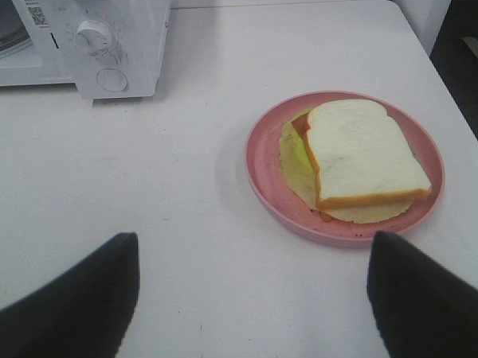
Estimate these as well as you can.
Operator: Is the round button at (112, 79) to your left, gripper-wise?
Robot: yes
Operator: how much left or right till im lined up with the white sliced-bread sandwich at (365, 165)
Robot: Probably 11.6 cm right.
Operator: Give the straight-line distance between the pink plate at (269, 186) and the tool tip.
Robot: It's 31.6 cm.
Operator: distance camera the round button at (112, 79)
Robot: 49.2 cm.
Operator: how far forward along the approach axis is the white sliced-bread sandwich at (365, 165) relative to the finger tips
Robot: I'd say 26.6 cm.
